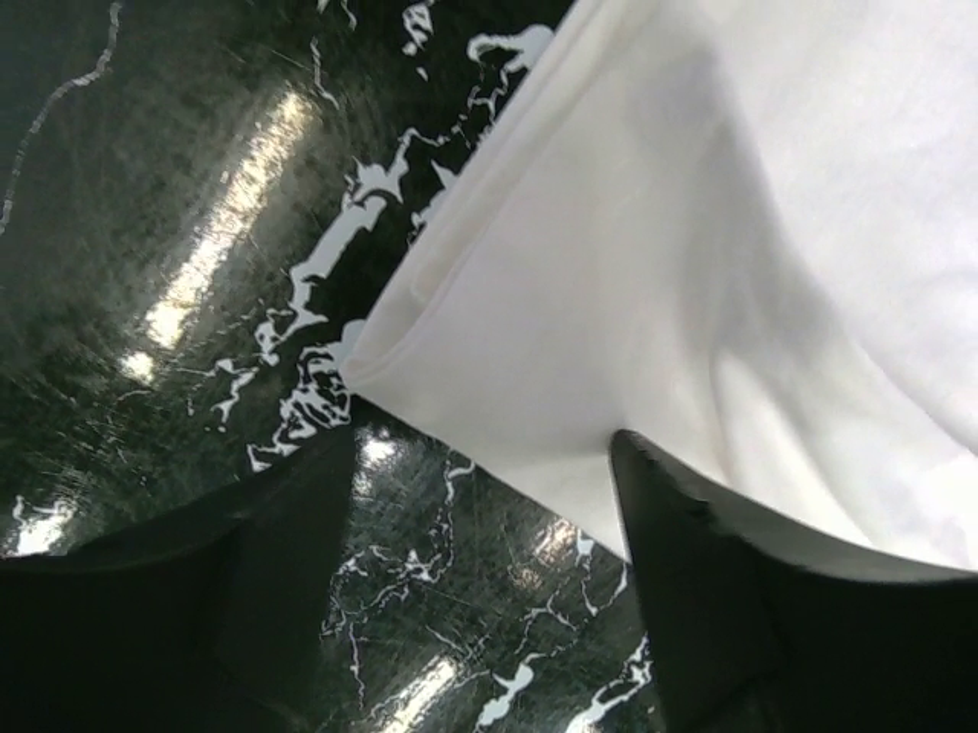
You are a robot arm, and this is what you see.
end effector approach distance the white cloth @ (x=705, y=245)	4.1 centimetres
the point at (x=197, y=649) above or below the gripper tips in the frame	Below
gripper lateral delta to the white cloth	Right 5.6 centimetres
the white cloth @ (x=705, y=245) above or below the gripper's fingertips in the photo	Above
